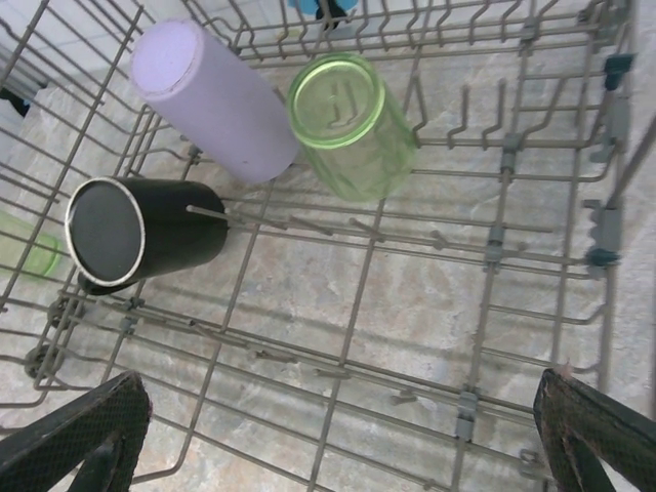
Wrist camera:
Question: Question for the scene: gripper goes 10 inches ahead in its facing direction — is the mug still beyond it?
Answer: No.

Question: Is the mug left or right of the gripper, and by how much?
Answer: Best guess: 5.3 inches left.

